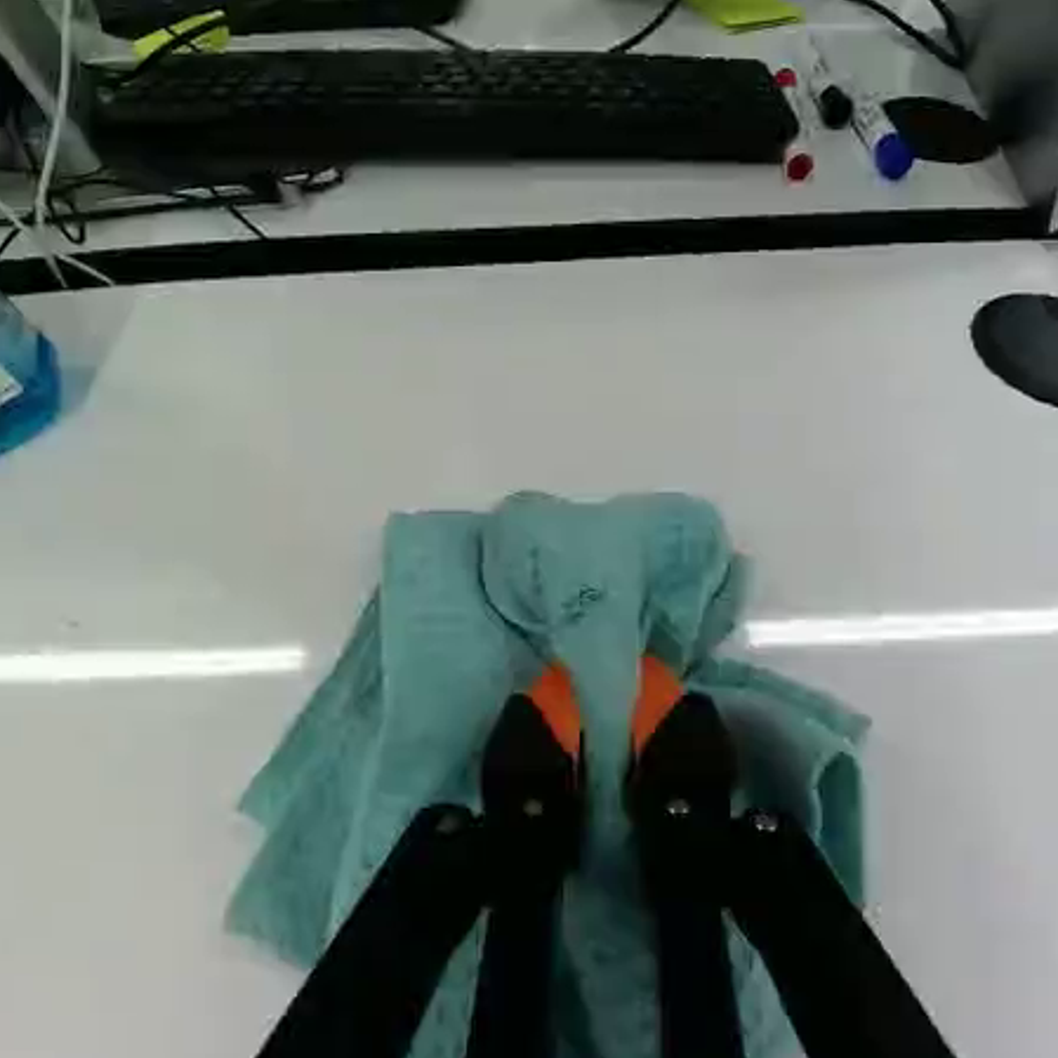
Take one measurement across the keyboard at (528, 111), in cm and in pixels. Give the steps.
Physical size ≈ 42.9 cm
Endpoints: (92, 118), (787, 107)
Size in the image = √((787 - 92)² + (118 - 107)²) = 695 px
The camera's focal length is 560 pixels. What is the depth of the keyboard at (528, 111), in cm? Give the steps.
Depth = focal length · physical size / size in the image = 560 · 42.9 / 695 = 34.6 cm
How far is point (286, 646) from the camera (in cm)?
21.7
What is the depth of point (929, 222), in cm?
34.5
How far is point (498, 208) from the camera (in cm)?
34.3
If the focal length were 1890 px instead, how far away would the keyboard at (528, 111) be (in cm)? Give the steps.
Depth = focal length · physical size / size in the image = 1890 · 42.9 / 695 = 116.7 cm
